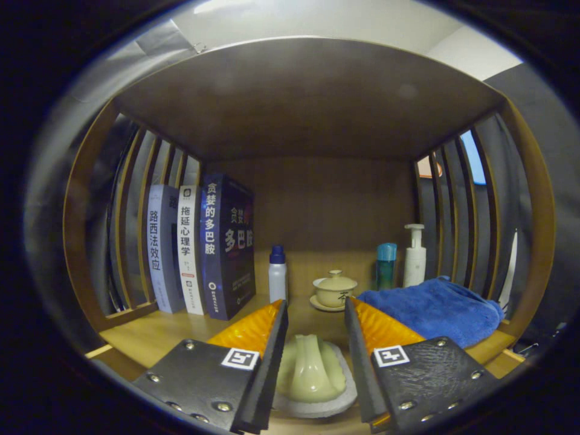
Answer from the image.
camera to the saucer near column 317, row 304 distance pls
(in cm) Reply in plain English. From the viewpoint of this photo, the saucer near column 317, row 304 is 32.2 centimeters away.
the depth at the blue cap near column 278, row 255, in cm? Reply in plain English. The blue cap near column 278, row 255 sits 34.1 centimeters from the camera.
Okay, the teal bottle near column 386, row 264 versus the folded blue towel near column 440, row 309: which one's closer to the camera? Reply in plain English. Comparing the teal bottle near column 386, row 264 and the folded blue towel near column 440, row 309, the smaller distance from the camera belongs to the folded blue towel.
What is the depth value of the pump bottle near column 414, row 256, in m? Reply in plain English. The pump bottle near column 414, row 256 is at a depth of 0.327 meters.
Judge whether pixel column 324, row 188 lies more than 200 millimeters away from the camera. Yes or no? yes
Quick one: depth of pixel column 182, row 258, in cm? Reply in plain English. In this image, the depth of pixel column 182, row 258 is roughly 28.4 centimeters.
